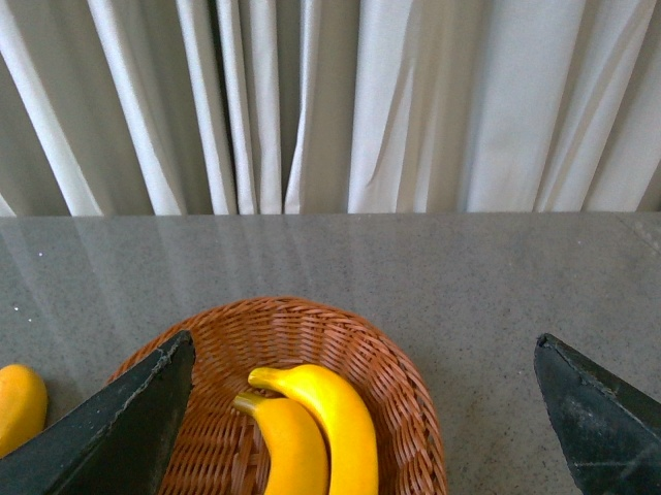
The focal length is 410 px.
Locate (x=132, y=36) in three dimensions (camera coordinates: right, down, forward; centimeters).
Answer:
(-25.4, -27.8, 52.3)

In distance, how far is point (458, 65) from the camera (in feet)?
1.75

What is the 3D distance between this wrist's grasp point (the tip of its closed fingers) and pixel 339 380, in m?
0.23

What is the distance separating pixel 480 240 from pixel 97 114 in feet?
1.95

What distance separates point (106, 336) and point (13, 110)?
0.40 meters

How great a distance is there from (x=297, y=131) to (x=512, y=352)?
39.4 cm

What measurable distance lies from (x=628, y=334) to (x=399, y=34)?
41.2cm

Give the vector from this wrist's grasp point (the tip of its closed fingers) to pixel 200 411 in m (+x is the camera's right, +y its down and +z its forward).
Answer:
(-0.115, 0.110, 0.238)

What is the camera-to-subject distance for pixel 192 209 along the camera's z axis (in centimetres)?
68.4

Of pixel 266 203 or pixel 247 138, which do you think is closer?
pixel 247 138

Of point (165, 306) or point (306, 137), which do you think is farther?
point (306, 137)

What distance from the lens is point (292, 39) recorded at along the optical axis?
0.53 metres

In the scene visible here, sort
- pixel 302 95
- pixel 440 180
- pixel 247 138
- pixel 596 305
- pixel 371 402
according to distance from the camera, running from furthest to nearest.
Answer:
1. pixel 440 180
2. pixel 247 138
3. pixel 302 95
4. pixel 596 305
5. pixel 371 402

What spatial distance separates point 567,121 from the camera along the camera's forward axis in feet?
1.79

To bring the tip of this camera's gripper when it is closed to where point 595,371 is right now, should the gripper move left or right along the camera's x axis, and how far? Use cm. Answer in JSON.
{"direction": "right", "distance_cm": 4.6}

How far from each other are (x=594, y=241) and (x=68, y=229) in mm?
771

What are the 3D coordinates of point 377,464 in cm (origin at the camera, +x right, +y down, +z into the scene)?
(3.0, 13.9, 26.7)

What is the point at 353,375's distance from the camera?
0.34m

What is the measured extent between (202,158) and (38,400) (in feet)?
1.33

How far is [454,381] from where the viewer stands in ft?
1.23

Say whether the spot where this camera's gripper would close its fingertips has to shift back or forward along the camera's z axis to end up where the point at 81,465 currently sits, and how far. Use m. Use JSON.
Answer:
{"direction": "back", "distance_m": 0.040}

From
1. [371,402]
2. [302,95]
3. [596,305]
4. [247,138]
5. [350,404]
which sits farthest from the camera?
[247,138]

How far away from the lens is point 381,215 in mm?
648

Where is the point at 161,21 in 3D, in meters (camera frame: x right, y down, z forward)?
(-0.222, -0.304, 0.535)

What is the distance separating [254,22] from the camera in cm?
50.0

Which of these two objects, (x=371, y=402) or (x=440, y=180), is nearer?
(x=371, y=402)

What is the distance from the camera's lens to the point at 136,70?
53.7 centimetres
